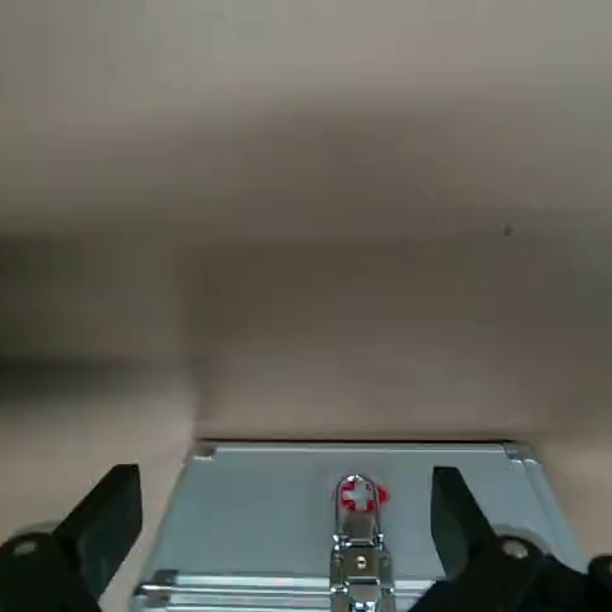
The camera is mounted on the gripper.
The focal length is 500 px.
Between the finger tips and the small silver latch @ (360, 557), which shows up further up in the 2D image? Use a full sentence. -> The finger tips are further up in the 2D image.
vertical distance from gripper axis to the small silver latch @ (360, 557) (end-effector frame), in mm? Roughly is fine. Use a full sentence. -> On the wrist cam picture, the small silver latch @ (360, 557) is away from where the fingers aim, vertically, by 96 mm down.
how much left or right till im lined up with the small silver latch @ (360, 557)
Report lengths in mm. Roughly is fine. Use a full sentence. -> To line the gripper up with the small silver latch @ (360, 557), it needs to move 31 mm right.
